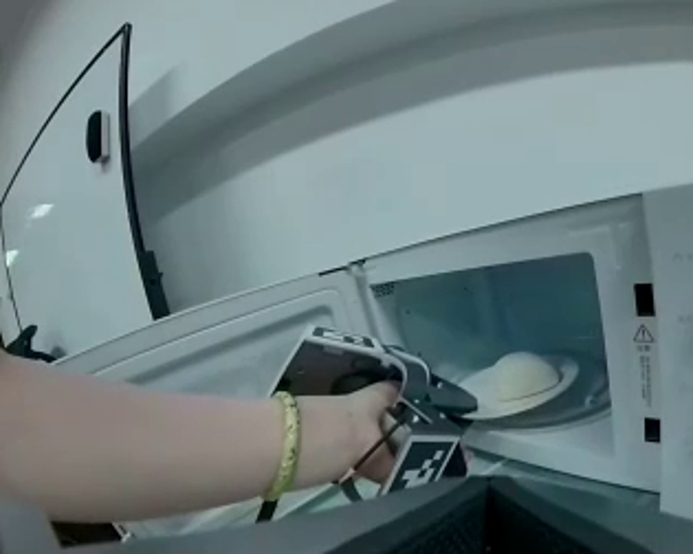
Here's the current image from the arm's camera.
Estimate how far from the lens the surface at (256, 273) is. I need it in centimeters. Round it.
100cm
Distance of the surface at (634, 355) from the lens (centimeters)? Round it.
16cm
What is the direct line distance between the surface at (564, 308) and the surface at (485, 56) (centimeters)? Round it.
59cm
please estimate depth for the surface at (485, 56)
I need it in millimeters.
631mm
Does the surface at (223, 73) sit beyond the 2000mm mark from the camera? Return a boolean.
false
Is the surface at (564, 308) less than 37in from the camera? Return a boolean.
true
